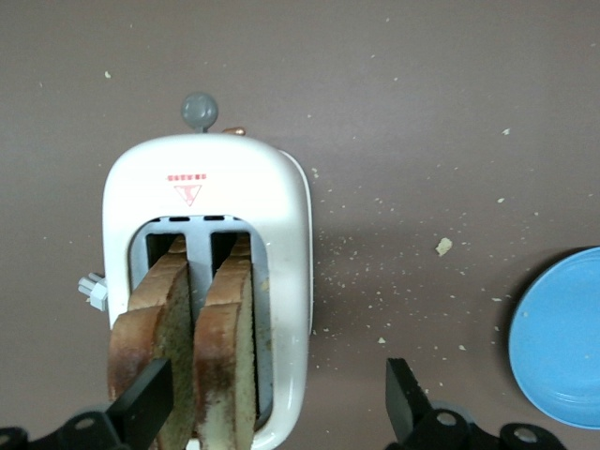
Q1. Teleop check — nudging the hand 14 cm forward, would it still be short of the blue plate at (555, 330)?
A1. Yep.

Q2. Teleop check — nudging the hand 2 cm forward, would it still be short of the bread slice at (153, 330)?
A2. Nope.

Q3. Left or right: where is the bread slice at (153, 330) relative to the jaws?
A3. left

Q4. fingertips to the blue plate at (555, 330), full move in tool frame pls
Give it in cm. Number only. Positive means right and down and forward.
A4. (28.3, 6.7, 22.1)

